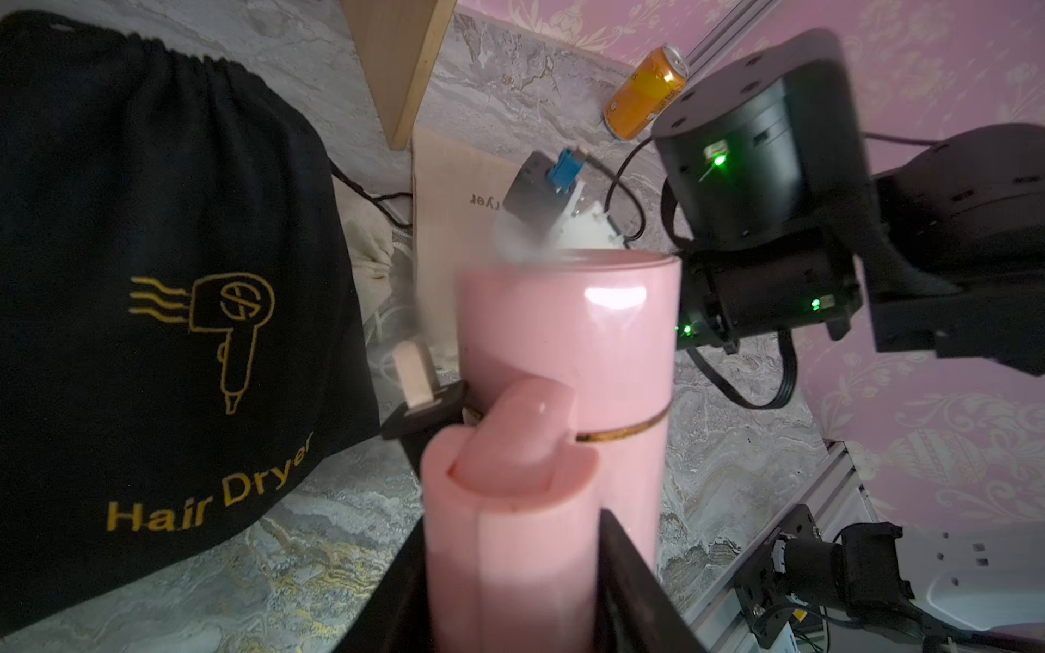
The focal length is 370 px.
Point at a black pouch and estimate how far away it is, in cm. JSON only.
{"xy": [170, 226], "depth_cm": 13.8}
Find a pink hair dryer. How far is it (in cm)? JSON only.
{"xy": [565, 340], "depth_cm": 7.9}
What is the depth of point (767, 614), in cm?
40.1
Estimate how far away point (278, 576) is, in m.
0.224
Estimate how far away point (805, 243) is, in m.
0.166
